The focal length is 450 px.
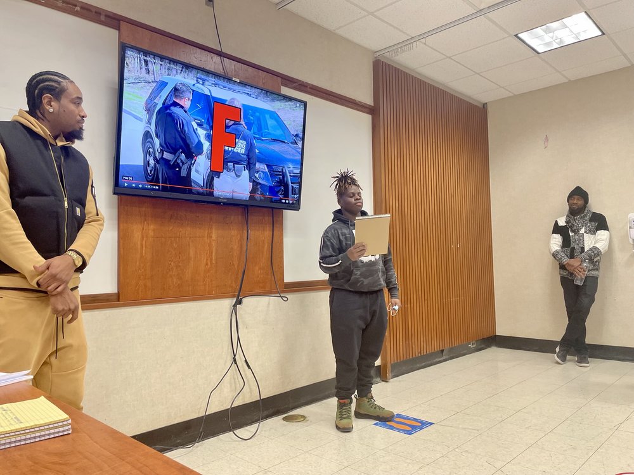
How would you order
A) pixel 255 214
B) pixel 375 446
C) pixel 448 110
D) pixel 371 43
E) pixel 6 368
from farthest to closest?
1. pixel 448 110
2. pixel 371 43
3. pixel 255 214
4. pixel 375 446
5. pixel 6 368

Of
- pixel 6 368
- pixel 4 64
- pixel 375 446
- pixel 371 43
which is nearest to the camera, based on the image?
pixel 6 368

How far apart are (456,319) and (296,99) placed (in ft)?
10.1

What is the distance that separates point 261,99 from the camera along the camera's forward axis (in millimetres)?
2971

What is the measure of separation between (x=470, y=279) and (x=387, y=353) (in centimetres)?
178

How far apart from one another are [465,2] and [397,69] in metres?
1.05

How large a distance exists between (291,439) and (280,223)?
1438 mm

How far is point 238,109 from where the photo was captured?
2838 mm

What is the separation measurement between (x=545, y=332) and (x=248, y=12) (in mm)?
4587

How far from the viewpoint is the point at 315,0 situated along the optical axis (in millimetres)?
3305

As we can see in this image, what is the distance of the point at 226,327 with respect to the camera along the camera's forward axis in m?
2.89

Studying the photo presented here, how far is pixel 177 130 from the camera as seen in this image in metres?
2.55

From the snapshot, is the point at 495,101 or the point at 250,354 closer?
the point at 250,354

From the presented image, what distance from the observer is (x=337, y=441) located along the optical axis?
2656 mm

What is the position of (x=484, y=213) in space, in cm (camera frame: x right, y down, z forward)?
(208, -30, 559)

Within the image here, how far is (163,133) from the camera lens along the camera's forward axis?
2506 mm

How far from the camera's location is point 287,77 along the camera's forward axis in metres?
3.37

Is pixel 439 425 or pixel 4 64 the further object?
pixel 439 425

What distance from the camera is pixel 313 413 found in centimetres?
319

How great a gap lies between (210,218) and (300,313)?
1.03 meters

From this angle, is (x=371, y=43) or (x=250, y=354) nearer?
(x=250, y=354)

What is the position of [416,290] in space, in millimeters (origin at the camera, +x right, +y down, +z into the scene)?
(988, 524, 4441)

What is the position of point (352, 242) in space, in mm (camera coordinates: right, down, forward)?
(232, 31, 2965)
